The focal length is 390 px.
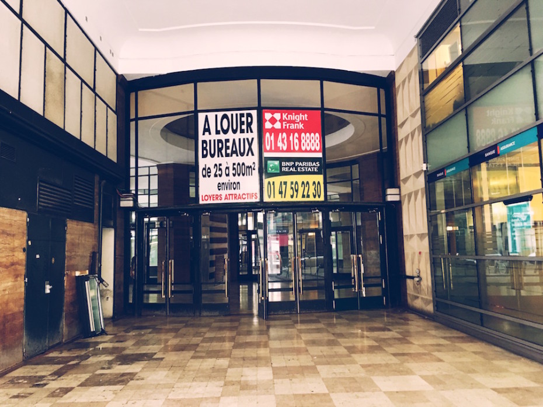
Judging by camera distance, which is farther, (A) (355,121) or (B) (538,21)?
(A) (355,121)

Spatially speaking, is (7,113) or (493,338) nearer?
(7,113)

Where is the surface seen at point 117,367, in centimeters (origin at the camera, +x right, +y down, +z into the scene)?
(-208, 221, 527)

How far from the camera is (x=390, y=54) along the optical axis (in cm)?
941

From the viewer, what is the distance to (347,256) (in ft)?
29.9

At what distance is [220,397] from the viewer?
162 inches

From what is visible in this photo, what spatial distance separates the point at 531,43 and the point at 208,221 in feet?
22.1

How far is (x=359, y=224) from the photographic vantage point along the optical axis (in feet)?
30.3

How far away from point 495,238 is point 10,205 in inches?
277

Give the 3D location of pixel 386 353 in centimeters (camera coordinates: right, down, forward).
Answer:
(165, 216, 562)

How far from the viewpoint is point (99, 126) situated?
8.08 metres

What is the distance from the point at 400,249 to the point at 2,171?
26.1ft

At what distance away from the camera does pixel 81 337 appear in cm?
705

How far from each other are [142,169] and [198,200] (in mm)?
1805

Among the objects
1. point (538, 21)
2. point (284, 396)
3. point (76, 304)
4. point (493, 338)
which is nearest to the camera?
point (284, 396)

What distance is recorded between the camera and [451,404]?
3.85 m

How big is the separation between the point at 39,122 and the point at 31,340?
10.5ft

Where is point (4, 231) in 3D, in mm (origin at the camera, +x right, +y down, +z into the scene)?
(-3555, 370, 5203)

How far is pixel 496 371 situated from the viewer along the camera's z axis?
4762 millimetres

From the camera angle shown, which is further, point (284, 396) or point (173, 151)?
point (173, 151)

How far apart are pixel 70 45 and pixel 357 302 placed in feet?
25.7

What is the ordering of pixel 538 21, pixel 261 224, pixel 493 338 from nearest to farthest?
pixel 538 21 → pixel 493 338 → pixel 261 224

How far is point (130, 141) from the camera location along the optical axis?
959 cm
